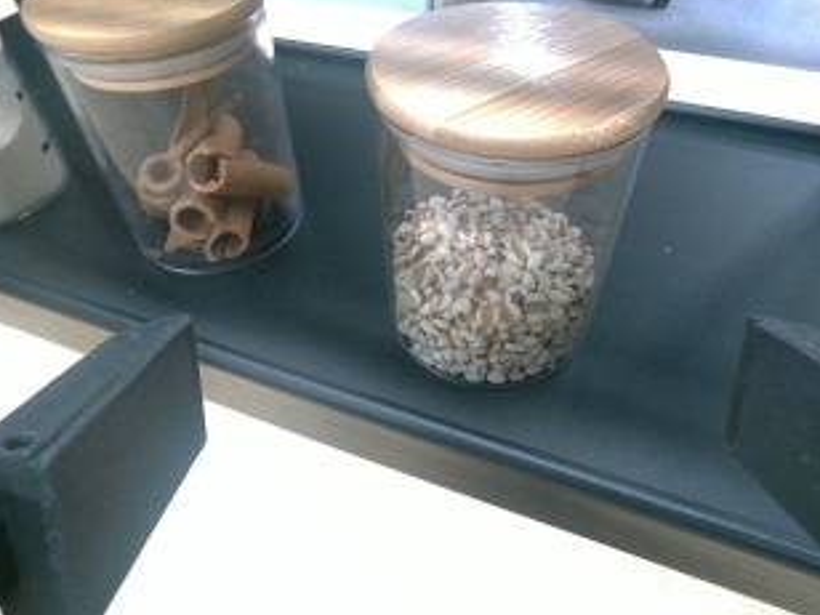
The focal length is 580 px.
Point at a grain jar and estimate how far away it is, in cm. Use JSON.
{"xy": [520, 201], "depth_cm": 12.2}
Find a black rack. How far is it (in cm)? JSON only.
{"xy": [754, 230], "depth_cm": 20.8}
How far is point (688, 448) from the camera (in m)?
0.154
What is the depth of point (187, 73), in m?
0.148
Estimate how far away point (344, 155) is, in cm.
24.2
